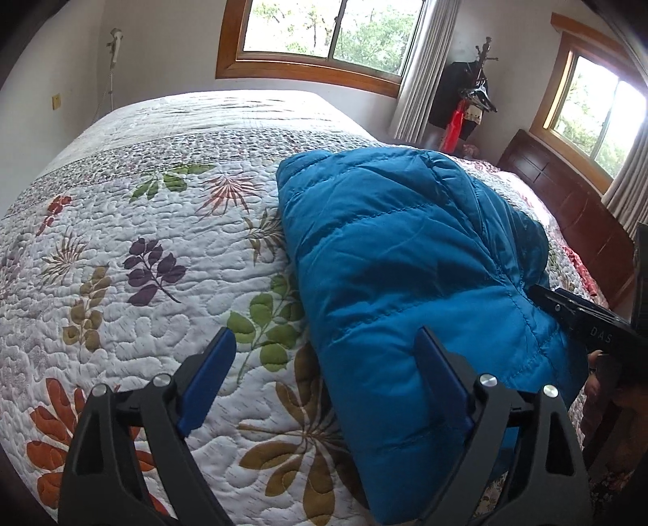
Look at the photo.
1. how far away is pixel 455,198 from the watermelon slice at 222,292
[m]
Not in frame
2. What's the spatial distance between the blue puffer jacket at 405,263 and pixel 213,410? [m]
0.157 meters
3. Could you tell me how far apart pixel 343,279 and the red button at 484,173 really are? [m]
Not in frame
4. Is a floral quilt in the frame? Answer yes or no.
Yes
